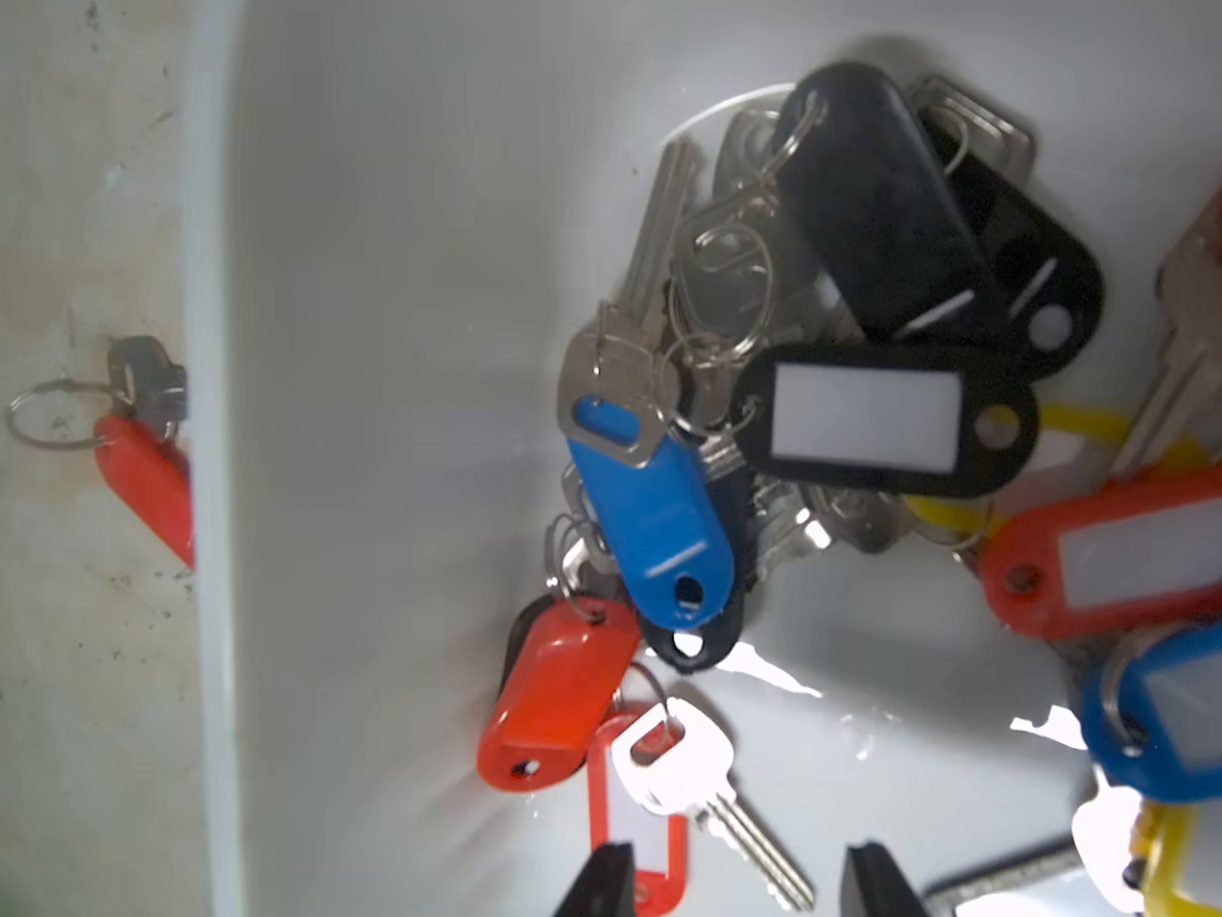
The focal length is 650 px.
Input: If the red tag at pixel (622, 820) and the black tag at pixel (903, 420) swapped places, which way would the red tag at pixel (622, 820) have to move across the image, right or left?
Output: Right
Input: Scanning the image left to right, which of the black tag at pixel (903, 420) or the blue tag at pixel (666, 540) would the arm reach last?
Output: The black tag
